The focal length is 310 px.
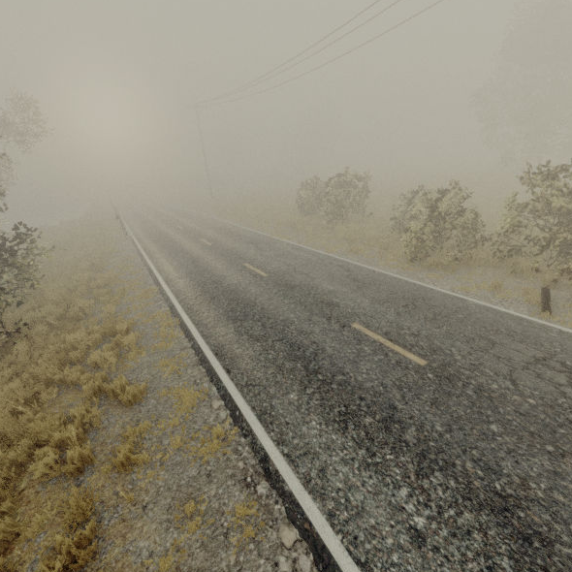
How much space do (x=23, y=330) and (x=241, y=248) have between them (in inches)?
393

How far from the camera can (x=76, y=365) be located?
27.6 ft

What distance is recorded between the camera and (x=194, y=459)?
5.47 m

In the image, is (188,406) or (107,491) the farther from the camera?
(188,406)

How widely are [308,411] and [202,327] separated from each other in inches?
190

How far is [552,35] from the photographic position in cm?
2626

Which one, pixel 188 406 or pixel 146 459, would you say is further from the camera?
pixel 188 406

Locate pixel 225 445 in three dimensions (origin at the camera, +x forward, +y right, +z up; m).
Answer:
(5.60, -1.09, -2.85)

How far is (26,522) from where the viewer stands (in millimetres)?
4776

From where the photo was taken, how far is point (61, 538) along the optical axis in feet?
13.7

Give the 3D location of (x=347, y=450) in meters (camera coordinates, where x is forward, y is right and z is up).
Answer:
(5.06, 0.99, -2.63)

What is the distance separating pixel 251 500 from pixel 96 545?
220 cm

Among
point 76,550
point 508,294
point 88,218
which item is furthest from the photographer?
point 88,218

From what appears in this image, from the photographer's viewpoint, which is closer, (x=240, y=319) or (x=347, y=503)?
(x=347, y=503)

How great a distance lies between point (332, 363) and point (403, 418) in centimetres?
197

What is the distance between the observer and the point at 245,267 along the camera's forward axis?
14.0 m

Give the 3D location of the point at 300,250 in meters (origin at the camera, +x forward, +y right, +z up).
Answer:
(15.73, 0.70, 1.83)

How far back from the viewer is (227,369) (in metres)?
7.42

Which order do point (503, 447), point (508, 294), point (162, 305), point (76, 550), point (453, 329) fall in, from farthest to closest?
point (162, 305) → point (508, 294) → point (453, 329) → point (503, 447) → point (76, 550)

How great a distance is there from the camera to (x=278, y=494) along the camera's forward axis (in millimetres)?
4691

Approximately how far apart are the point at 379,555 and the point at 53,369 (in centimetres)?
840
